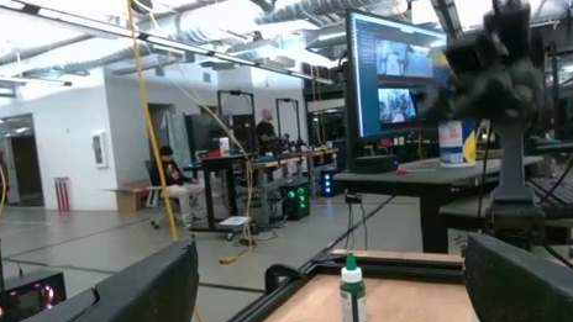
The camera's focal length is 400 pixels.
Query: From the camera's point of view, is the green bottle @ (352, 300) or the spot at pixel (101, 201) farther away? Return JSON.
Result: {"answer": "spot at pixel (101, 201)"}
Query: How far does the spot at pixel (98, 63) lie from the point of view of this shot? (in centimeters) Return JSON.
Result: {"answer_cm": 574.2}
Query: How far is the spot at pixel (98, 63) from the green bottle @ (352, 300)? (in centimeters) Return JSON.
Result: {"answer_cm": 609.8}
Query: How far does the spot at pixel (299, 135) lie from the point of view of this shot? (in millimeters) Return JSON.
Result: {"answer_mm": 5232}
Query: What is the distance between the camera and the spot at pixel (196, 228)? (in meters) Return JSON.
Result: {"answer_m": 4.774}
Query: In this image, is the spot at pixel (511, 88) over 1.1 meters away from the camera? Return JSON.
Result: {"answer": false}
